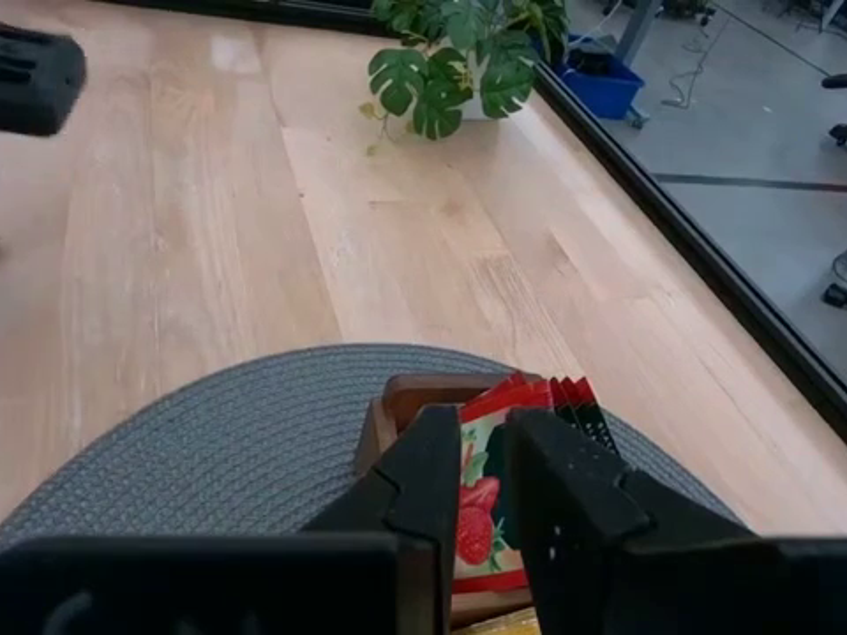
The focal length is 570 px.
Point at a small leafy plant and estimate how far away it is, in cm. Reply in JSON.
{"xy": [468, 53], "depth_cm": 46.9}
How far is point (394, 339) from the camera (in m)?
0.326
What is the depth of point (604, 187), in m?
0.518
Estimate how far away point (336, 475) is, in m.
0.258
